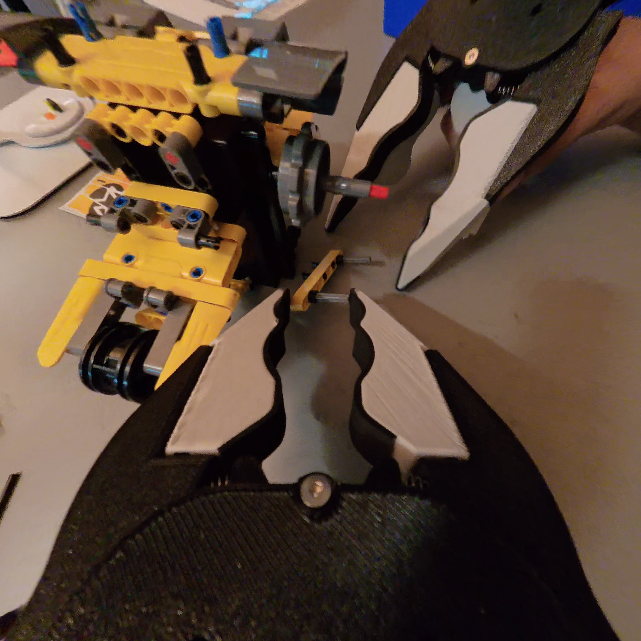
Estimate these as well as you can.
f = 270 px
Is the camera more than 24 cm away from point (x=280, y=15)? Yes
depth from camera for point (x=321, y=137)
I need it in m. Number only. 0.26
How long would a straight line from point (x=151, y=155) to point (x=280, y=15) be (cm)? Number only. 43
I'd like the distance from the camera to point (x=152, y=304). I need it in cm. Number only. 11
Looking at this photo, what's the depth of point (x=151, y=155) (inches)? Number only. 4
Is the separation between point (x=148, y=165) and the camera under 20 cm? Yes
